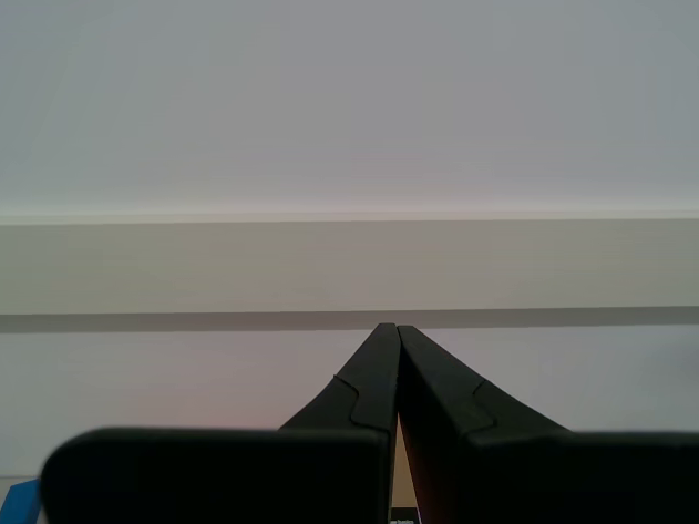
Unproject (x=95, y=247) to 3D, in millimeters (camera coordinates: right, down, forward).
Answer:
(-176, -10, 302)

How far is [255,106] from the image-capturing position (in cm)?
28.4

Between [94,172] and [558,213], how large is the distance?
321mm

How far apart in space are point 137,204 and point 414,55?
0.21m

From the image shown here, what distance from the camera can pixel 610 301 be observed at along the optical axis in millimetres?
328

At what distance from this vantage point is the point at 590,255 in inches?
12.54

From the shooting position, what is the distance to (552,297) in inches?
12.80

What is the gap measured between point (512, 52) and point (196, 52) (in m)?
0.20

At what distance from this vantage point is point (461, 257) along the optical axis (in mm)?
315

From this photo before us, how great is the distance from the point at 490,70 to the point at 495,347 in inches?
7.79

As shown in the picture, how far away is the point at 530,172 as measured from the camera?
0.30 meters

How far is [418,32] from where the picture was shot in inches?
10.92

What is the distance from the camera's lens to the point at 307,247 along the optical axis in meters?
0.31

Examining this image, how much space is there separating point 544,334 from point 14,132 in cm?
39.3

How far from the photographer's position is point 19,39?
266mm

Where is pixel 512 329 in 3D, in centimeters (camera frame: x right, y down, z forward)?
(12.3, 5.1, 33.0)

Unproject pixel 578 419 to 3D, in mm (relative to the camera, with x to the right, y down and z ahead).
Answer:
(186, 127, 351)

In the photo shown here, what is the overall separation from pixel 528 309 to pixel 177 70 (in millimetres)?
294
